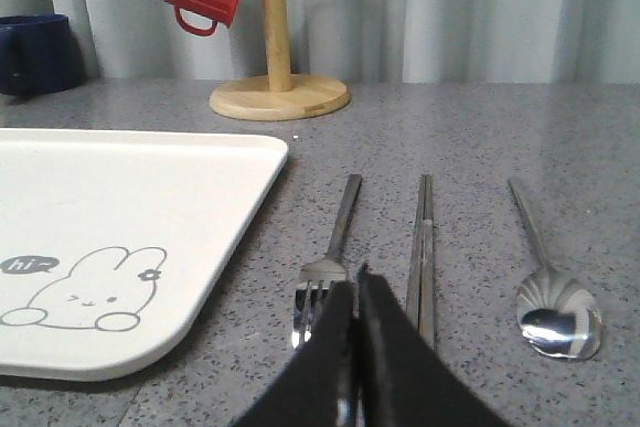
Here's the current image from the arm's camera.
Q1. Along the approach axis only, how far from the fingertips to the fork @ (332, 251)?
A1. 17.7 cm.

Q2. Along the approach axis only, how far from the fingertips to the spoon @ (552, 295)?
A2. 13.3 cm.

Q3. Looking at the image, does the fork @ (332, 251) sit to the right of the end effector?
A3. No.

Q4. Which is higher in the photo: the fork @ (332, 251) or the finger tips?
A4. The fork @ (332, 251).

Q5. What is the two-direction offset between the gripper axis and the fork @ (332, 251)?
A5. Left: 1.4 cm; down: 8.1 cm.

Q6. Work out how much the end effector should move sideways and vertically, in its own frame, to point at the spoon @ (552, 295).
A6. Right: 9.5 cm; down: 8.1 cm.

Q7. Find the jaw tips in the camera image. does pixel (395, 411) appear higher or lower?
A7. Lower.

